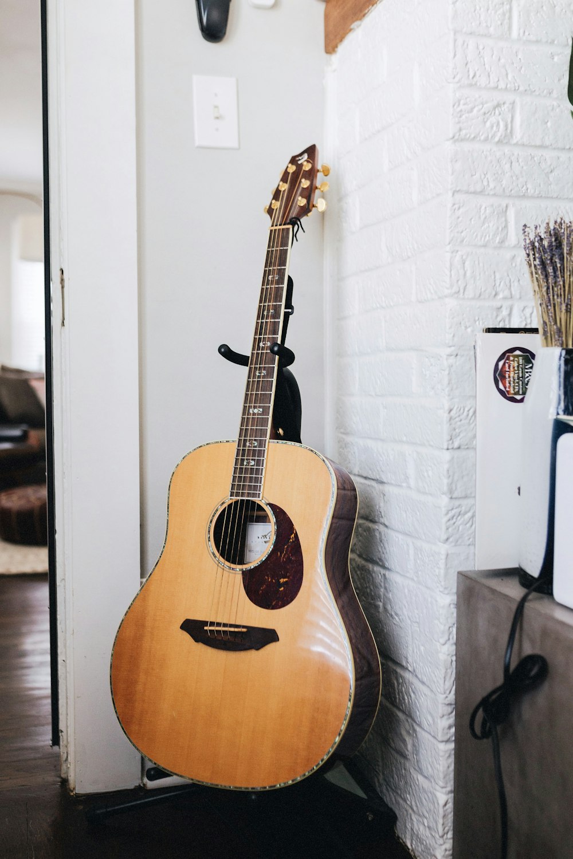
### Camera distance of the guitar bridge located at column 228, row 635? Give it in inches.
56.4 inches

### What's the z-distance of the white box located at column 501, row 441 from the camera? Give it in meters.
1.408 meters

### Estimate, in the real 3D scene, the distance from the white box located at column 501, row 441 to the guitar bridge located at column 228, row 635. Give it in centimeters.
48.8 centimeters

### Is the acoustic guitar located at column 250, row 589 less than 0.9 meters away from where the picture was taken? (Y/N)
N

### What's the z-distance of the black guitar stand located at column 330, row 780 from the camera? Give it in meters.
1.633 meters

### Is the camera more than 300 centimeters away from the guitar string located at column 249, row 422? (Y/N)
N

